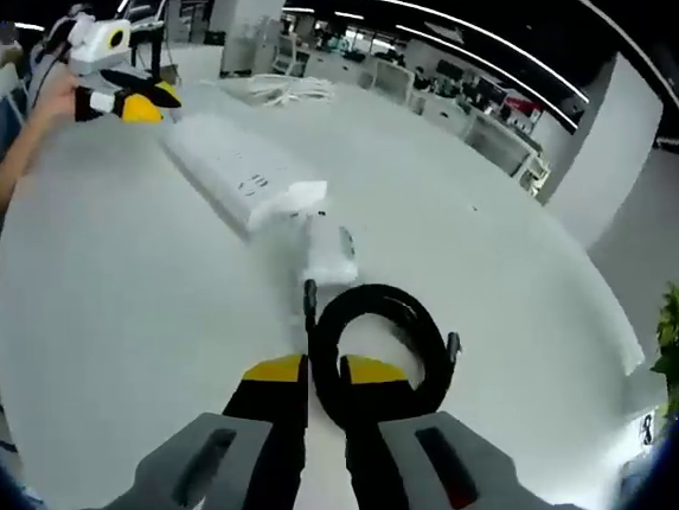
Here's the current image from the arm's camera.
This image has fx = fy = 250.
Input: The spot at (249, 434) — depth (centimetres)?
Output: Roughly 5.5cm.
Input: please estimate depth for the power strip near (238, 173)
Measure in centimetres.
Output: Roughly 20.4cm.
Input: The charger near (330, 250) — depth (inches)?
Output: Roughly 6.6in.
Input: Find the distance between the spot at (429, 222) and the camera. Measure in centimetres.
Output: Roughly 29.2cm.
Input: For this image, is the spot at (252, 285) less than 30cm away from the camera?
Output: Yes.
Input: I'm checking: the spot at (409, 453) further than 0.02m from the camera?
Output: Yes.
